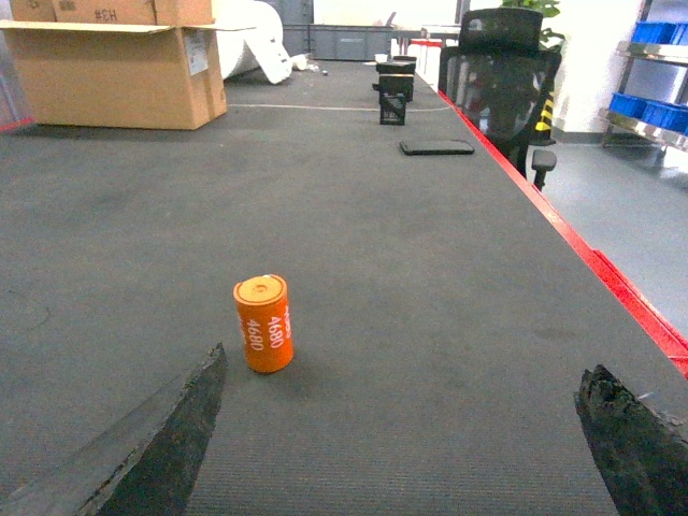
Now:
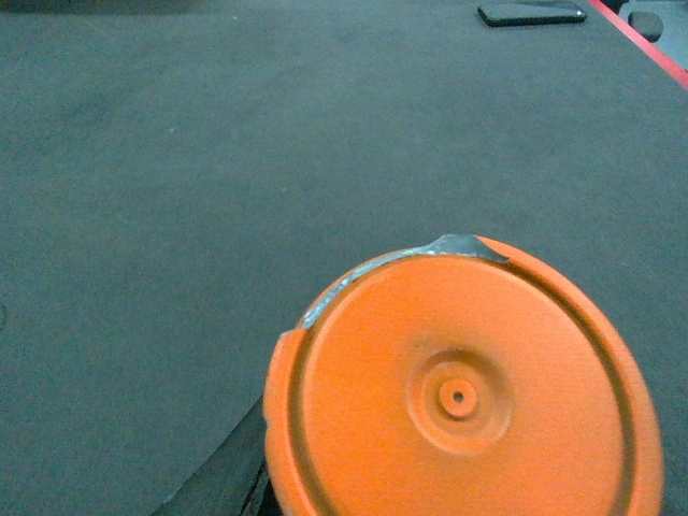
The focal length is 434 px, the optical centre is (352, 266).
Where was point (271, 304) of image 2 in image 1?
[224, 307]
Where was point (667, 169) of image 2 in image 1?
[498, 240]
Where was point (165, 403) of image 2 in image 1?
[151, 353]
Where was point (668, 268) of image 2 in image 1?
[479, 290]
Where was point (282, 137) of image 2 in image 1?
[245, 219]
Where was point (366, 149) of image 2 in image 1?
[301, 227]
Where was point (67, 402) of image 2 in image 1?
[90, 353]
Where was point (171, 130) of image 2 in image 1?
[167, 214]
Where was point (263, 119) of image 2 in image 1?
[233, 209]
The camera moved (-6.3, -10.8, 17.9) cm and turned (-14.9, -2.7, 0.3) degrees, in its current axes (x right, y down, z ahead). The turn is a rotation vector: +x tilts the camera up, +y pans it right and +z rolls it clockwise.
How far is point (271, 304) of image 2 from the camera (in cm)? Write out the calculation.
In image 1: (224, 307)
Lens distortion: small
Without the rotation = (224, 307) rotated by (14.9, 2.7, -0.3) degrees = (245, 194)
Disparity in y = 194 - 304 = -110 px
Pixels from centre = 194 - 266 = -72 px
Depth = (focal length · move down - pixels from centre · move ahead) / disparity = (434 · (-10.8) - (-72) · 17.9) / (-110) = (-4687.2 - (-1288.8)) / (-110) = -3398.4 / (-110) = 30.9 cm
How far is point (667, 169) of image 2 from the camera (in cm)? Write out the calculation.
In image 1: (498, 240)
Lens distortion: small
Without the rotation = (498, 240) rotated by (14.9, 2.7, -0.3) degrees = (529, 120)
Disparity in x = 529 - 667 = -138 px
Pixels from centre = 529 - 352 = 177 px
Depth = (focal length · move right - pixels from centre · move ahead) / disparity = (434 · (-6.3) - 177 · 17.9) / (-138) = (-2734.2 - 3168.3) / (-138) = -5902.5 / (-138) = 42.8 cm
